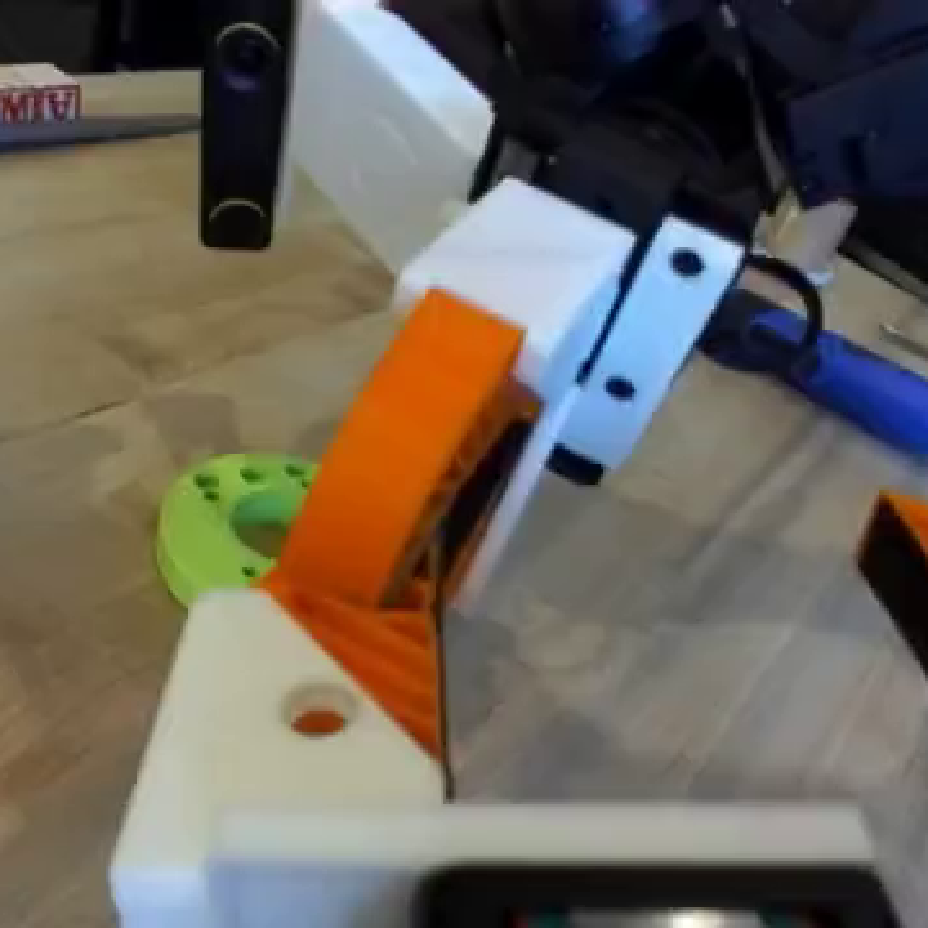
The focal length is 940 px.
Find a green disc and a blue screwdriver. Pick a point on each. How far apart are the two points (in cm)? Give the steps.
Green disc: pixel (230, 503), depth ~ 36.2 cm
Blue screwdriver: pixel (890, 400), depth ~ 60.4 cm
Gap in the image plane ~ 37.5 cm
Depth gap = 60.4 - 36.2 = 24.2 cm
Straight-line distance = sqrt(gap in the image plane**2 + depth gap**2) = sqrt(37.5**2 + 24.2**2) = 44.6 cm
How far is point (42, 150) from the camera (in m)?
0.57
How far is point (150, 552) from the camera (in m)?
0.36
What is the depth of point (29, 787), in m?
0.28
